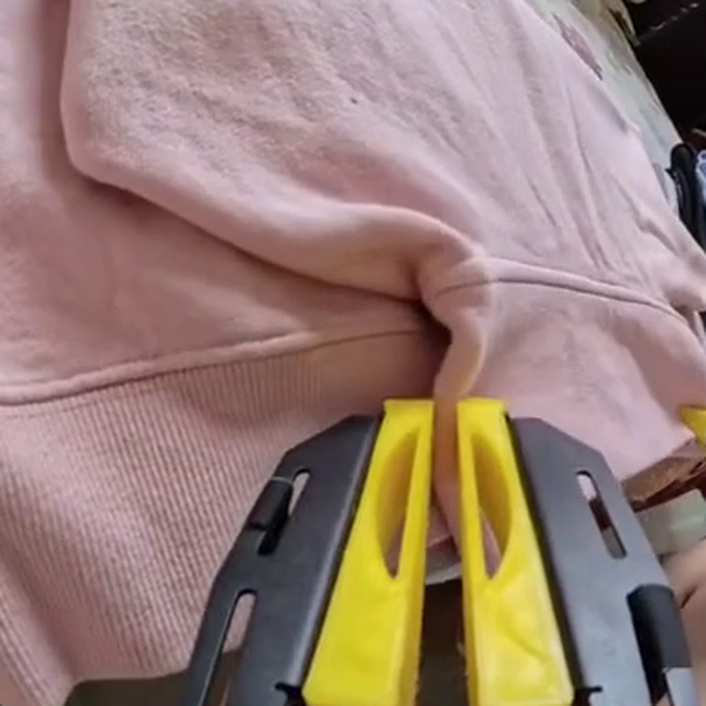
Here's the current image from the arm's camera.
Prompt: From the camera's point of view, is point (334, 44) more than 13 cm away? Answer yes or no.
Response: Yes

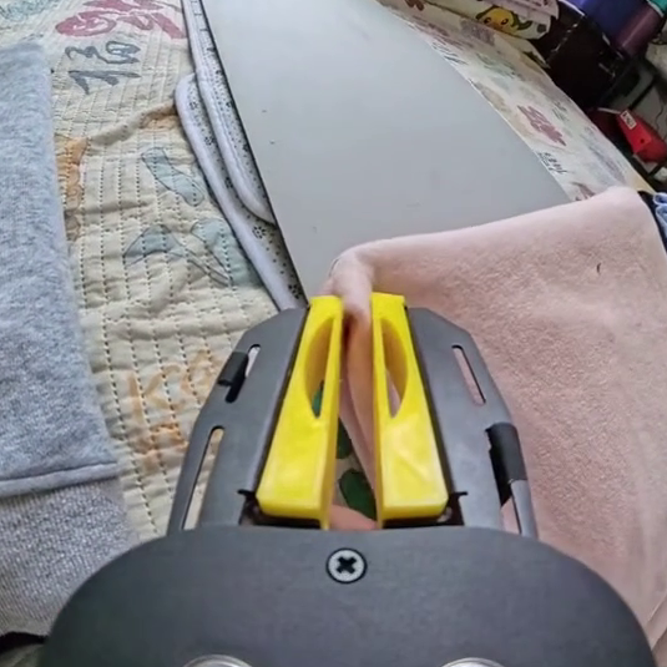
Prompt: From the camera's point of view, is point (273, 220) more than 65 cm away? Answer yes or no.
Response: No

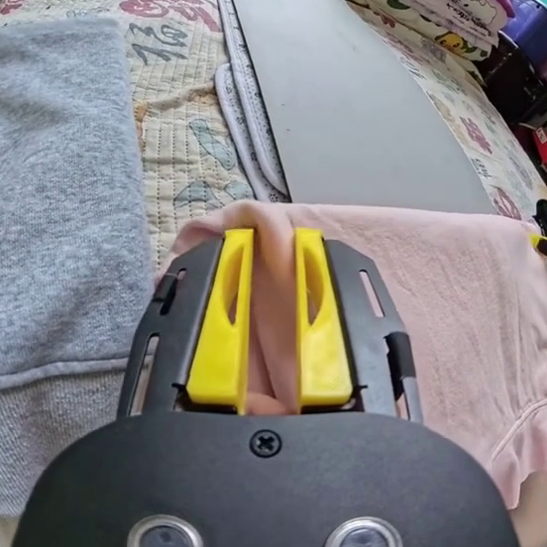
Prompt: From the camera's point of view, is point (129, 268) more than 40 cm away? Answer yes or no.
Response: No

